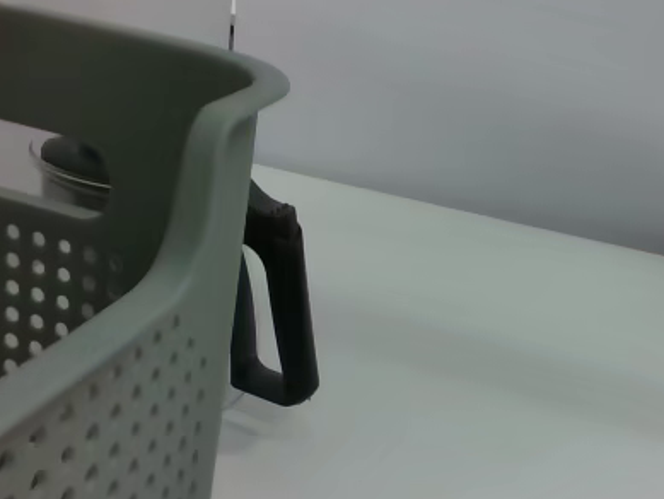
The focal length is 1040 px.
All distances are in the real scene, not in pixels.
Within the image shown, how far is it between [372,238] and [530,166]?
0.160 metres

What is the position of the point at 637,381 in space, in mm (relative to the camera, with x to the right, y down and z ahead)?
(175, 76, 584)

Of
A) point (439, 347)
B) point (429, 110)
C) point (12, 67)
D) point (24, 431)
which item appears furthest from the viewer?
point (429, 110)

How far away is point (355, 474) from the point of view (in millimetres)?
465

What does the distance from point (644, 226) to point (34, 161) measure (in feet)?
1.703

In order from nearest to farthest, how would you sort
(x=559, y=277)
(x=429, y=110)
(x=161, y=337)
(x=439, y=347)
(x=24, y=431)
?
(x=24, y=431), (x=161, y=337), (x=439, y=347), (x=559, y=277), (x=429, y=110)

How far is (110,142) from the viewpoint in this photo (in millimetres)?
340

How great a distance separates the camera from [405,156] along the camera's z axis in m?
0.862

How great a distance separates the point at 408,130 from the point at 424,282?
205 millimetres

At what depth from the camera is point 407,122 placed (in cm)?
85.2

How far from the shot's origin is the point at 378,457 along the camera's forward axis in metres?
0.481

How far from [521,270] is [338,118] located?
0.228 m

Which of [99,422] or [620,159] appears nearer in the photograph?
[99,422]

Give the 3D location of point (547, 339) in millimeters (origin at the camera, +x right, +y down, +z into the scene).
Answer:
(131, 55, 626)

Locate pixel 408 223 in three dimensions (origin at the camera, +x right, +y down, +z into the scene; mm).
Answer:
(59, -20, 798)

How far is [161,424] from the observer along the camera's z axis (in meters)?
0.268

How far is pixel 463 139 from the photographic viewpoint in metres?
0.842

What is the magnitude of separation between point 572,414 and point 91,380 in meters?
0.366

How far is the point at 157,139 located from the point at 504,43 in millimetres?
526

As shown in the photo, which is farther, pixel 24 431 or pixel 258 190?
pixel 258 190

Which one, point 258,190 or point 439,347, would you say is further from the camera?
point 439,347

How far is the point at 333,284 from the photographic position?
66.7cm

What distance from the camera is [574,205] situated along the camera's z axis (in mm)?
830
